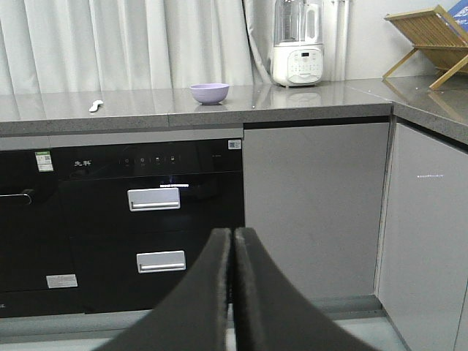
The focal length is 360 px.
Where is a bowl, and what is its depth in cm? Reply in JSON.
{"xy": [210, 93], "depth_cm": 116.9}
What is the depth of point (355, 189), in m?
1.21
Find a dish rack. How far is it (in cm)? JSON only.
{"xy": [433, 31], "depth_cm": 134.3}
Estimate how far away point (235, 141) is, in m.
1.15
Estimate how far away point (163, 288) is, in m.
1.32
